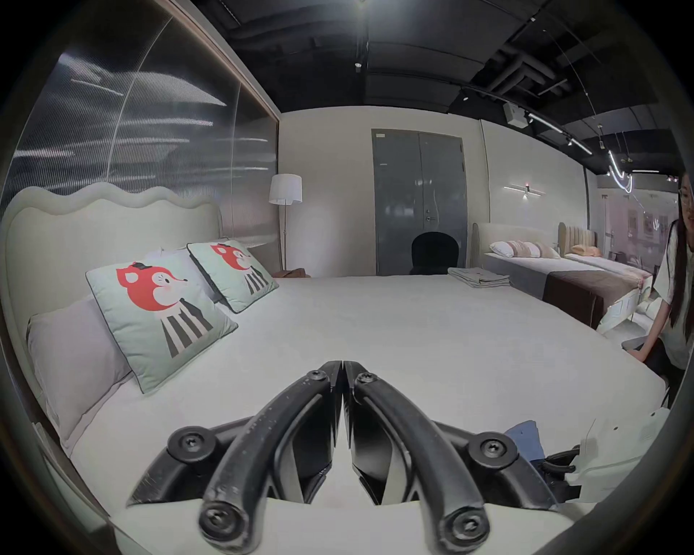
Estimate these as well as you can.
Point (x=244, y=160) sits 174 centimeters from the camera.
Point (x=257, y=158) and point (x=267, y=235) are 98 centimeters apart.
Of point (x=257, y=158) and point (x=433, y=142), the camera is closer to point (x=257, y=158).
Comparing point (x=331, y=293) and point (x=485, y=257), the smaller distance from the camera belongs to point (x=331, y=293).
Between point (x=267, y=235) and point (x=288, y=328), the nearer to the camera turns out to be point (x=288, y=328).
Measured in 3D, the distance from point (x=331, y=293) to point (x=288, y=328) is 40 centimeters.
